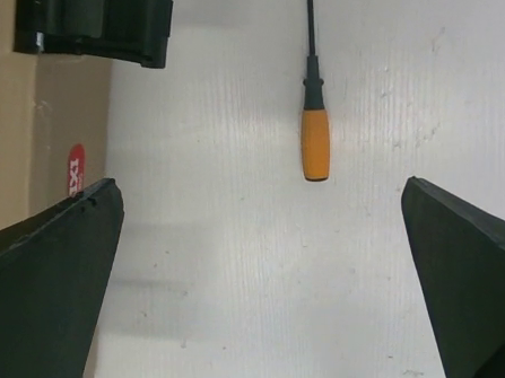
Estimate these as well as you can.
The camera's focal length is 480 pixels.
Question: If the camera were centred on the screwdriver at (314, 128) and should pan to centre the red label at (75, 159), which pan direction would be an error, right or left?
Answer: right

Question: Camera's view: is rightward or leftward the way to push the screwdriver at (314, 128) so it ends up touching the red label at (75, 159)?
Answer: leftward

